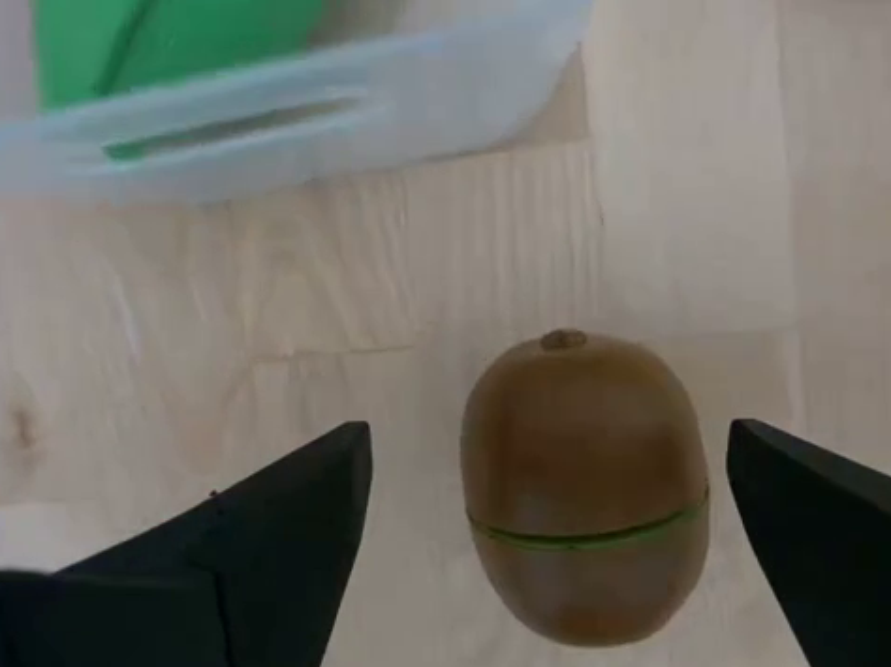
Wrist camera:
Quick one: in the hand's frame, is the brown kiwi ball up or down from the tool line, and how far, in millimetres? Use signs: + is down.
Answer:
7
